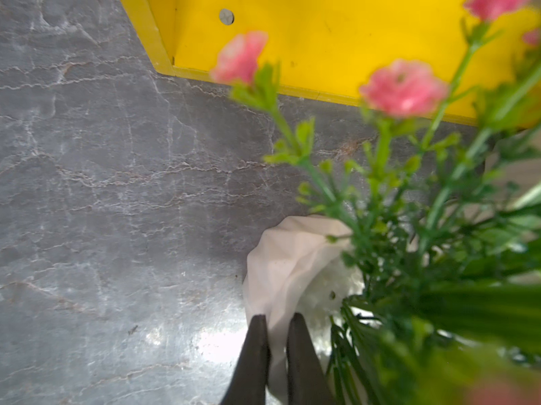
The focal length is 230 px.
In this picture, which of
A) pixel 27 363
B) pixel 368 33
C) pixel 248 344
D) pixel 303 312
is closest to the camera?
pixel 248 344

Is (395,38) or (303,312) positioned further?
(395,38)

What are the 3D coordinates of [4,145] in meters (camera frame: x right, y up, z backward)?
(-0.157, 0.031, -0.134)

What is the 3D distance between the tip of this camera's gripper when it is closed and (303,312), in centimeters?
1.6

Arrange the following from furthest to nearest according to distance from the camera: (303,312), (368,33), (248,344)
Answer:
1. (368,33)
2. (303,312)
3. (248,344)

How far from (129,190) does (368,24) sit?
20.7cm

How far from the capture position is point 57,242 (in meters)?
0.139

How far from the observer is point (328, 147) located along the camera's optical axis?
17.7cm

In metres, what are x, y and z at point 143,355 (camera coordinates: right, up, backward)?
(-0.083, -0.093, -0.149)

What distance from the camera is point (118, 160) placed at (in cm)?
14.6

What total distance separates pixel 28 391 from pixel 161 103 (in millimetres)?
182

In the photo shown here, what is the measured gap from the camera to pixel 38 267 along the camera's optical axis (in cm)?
13.7

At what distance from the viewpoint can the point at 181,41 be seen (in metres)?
0.143

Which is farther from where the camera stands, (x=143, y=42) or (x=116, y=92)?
(x=116, y=92)

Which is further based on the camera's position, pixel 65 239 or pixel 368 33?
pixel 368 33

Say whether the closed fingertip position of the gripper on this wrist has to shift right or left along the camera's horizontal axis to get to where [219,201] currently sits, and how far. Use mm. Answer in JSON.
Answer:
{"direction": "left", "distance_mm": 35}

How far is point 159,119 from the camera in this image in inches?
5.96

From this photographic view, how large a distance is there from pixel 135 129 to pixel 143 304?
107 millimetres

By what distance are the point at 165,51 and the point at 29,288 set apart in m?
0.154

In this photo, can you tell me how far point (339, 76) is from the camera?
0.555 feet

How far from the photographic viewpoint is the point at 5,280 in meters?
0.134

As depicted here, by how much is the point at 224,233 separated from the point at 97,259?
79 millimetres

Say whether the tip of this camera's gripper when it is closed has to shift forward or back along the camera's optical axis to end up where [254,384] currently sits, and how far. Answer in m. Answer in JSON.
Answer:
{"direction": "back", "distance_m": 0.035}

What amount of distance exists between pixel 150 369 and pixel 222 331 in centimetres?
5.0

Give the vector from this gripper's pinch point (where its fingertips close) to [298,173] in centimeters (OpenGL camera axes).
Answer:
(2.1, 7.0, -7.5)

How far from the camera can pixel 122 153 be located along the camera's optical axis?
0.147 meters

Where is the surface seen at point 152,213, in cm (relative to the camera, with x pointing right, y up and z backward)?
(-7.8, -0.7, -15.0)
